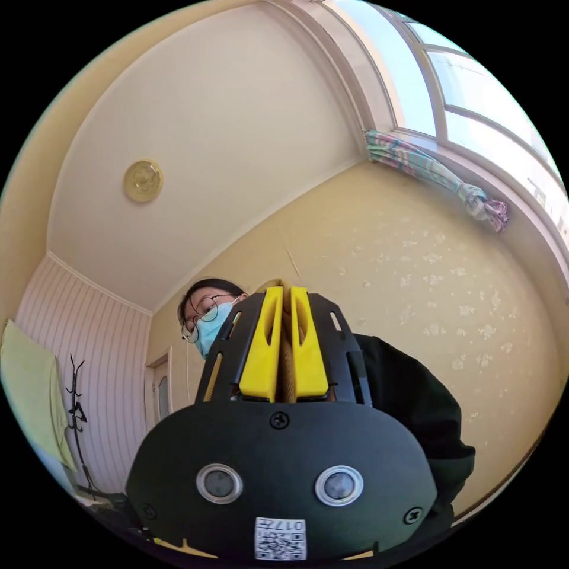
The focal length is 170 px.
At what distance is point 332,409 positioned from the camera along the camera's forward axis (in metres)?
0.049

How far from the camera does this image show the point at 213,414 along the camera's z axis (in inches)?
1.80
